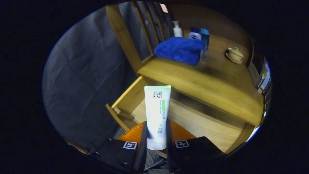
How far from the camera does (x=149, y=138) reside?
0.349ft

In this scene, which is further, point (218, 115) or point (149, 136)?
point (218, 115)

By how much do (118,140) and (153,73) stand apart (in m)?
0.241

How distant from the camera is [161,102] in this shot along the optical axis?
107 millimetres

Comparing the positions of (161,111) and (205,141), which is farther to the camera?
(161,111)

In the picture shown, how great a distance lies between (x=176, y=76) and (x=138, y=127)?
0.626 feet

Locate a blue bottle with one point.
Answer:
(205, 36)

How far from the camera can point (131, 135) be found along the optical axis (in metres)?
0.081

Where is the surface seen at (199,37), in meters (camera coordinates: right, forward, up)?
(0.233, 0.289, 0.335)

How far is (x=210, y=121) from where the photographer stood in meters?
0.242

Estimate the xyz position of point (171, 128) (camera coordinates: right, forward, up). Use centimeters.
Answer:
(2.1, 9.8, -6.2)

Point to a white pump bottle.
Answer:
(177, 29)

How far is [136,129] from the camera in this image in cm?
9.9

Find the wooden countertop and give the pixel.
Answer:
[205,82]

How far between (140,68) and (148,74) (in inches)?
2.05

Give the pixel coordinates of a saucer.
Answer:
(238, 62)

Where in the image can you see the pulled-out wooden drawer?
[193,120]

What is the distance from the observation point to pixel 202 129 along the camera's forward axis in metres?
0.234

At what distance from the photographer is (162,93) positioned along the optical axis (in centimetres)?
10.6

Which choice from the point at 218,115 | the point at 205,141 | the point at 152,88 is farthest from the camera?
the point at 218,115

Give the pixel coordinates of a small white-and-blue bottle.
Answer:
(194, 33)

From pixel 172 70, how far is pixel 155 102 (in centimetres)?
17.6

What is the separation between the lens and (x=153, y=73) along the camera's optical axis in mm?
261
